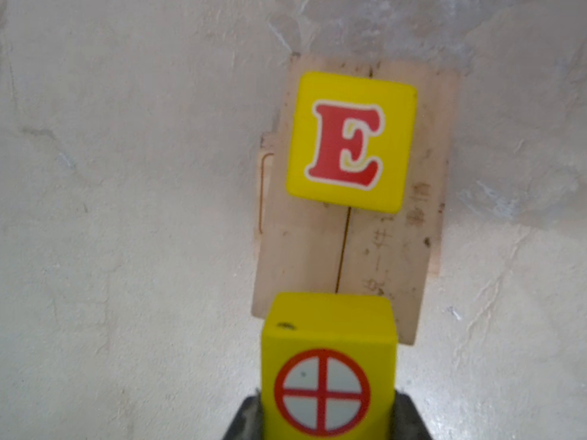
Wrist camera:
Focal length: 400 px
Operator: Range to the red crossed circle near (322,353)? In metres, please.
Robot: 0.085 metres.
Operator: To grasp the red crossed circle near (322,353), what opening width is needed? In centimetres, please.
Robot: 2.1 centimetres.
